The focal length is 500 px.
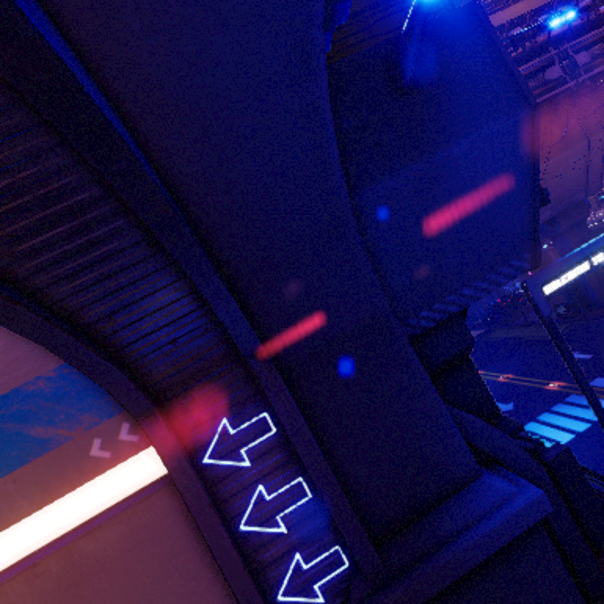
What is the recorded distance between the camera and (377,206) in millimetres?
10330

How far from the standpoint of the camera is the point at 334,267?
9.55 m

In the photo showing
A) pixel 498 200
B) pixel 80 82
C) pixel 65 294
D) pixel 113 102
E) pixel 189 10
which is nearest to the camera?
pixel 80 82

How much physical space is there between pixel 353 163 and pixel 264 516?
7041 millimetres

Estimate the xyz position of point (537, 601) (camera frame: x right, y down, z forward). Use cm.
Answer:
(452, 569, 932)

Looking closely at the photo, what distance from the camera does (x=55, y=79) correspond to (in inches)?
147

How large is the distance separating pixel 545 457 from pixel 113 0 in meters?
13.6

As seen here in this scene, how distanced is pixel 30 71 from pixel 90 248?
3333 mm

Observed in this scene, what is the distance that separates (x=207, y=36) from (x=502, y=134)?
7551mm

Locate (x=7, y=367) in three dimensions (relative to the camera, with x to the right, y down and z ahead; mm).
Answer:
(-4291, 948, 8168)

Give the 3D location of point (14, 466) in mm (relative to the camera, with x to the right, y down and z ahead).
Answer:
(-4822, 2792, 9504)

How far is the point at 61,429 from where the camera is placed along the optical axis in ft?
31.1

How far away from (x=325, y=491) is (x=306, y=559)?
1.31 meters

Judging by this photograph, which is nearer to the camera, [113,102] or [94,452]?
[113,102]

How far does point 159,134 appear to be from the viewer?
245 inches

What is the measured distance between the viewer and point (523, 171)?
11245 mm

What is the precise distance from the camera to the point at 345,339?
1007 centimetres

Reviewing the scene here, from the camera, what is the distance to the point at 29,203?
5.50 metres

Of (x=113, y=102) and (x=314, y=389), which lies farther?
(x=314, y=389)

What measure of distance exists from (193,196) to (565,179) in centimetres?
3273

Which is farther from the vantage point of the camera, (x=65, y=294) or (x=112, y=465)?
(x=112, y=465)

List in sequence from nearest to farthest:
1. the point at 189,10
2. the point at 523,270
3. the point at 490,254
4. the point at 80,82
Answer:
1. the point at 80,82
2. the point at 189,10
3. the point at 490,254
4. the point at 523,270

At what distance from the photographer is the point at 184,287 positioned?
27.0 ft
